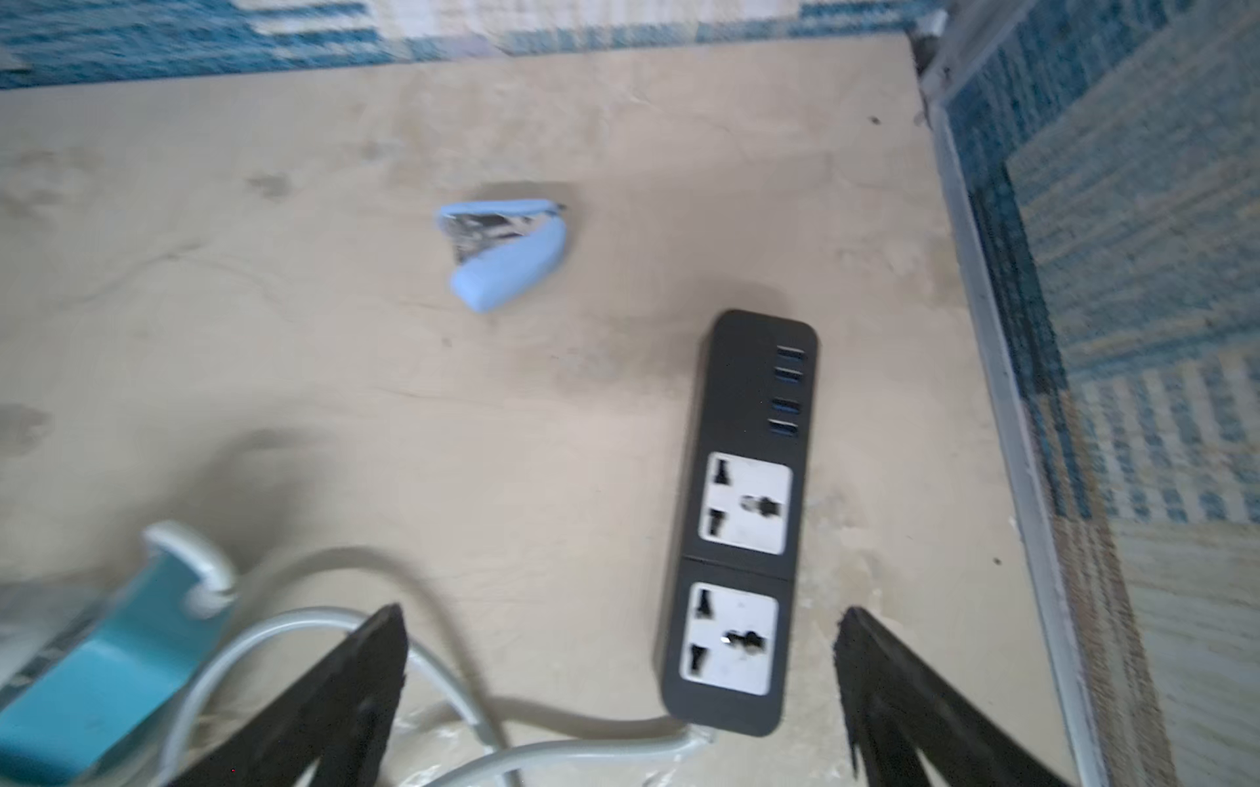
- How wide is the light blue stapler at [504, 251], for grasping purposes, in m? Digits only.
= 0.054
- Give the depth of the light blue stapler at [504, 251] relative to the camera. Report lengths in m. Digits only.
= 0.211
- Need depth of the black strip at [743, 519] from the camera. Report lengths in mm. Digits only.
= 188
